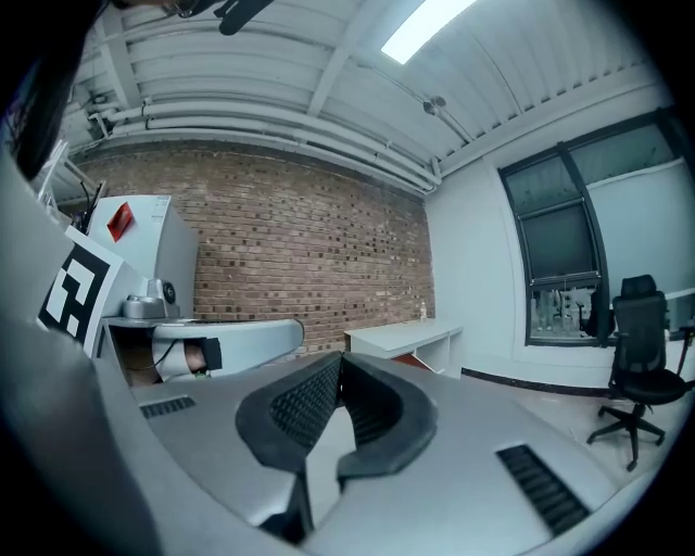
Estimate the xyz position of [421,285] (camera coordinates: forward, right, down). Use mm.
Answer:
(2041, 1010, 153)

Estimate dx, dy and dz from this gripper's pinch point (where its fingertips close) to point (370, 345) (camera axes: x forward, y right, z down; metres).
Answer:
(1.017, 0.193, 0.472)

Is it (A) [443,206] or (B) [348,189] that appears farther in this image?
(A) [443,206]

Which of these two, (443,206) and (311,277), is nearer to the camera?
(311,277)

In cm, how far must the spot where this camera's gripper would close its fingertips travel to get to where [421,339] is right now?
123.7

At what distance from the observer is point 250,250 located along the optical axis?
1.187 metres

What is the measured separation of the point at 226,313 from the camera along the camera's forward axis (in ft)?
3.464

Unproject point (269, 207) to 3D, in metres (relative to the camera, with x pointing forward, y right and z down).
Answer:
(1.285, -0.646, -0.563)

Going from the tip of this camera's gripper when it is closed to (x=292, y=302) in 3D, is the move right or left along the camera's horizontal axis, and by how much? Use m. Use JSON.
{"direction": "left", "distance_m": 0.423}

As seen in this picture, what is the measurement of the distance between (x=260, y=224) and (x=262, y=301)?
62.8 cm

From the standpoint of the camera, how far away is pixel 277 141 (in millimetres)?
1238

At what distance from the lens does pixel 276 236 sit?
129.2 cm

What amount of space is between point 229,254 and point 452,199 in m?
2.615

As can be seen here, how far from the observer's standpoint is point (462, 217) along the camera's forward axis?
178.2 cm

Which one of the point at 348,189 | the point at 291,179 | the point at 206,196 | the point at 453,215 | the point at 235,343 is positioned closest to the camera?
the point at 235,343

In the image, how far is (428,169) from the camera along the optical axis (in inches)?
79.45

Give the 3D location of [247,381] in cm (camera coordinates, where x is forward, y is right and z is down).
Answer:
(5.9, -4.4, 4.8)

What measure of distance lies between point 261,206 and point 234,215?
237 mm

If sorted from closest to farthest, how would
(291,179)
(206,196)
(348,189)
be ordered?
(206,196), (291,179), (348,189)

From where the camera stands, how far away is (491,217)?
1.453m

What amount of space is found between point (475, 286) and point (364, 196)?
1.680 m

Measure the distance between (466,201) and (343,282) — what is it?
1864 millimetres

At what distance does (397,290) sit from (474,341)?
1.139m

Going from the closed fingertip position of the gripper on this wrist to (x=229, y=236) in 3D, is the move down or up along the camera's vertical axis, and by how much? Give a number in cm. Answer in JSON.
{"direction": "up", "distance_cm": 34.6}

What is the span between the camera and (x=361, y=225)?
1.699 m

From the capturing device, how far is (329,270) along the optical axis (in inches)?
58.23

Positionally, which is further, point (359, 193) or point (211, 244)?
point (359, 193)
